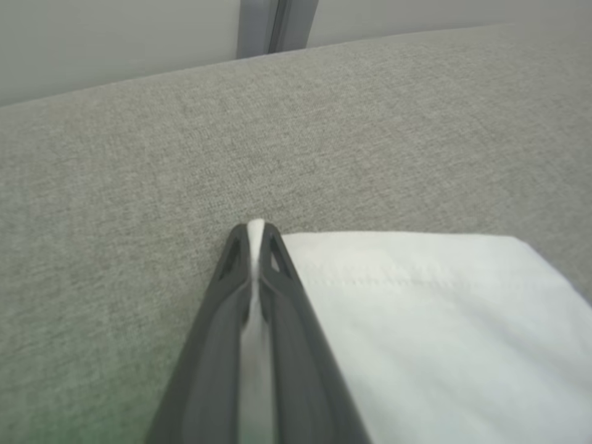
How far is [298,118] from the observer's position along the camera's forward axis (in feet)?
0.391

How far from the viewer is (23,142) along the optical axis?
0.309 ft

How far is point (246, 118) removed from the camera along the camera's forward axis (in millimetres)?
114

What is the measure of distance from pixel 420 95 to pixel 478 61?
5.5 centimetres

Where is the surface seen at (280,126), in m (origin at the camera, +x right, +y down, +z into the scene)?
(-0.006, -0.037, 0.115)

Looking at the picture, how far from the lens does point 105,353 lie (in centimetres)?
6.9

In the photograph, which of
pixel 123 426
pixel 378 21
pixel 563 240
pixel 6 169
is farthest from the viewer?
pixel 378 21

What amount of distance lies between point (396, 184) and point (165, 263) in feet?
0.263

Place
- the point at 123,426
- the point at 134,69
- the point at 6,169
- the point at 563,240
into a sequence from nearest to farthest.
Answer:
the point at 123,426
the point at 6,169
the point at 563,240
the point at 134,69

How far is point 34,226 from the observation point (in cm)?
8.0

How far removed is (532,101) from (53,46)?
0.434 m

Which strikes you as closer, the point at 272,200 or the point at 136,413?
the point at 136,413

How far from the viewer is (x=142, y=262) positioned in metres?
0.081

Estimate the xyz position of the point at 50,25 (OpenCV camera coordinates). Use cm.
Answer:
(-25.9, -21.0, 27.7)

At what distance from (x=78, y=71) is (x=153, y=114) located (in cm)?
34.5

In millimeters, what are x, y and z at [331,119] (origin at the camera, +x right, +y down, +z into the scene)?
(14, -41, 121)

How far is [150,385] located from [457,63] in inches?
7.50

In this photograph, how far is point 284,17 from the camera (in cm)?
36.6

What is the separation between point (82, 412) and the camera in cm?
6.3

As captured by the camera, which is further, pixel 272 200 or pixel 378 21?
pixel 378 21

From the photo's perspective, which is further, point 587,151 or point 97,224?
point 587,151

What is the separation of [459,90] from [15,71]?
0.450m

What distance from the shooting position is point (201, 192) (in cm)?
9.4
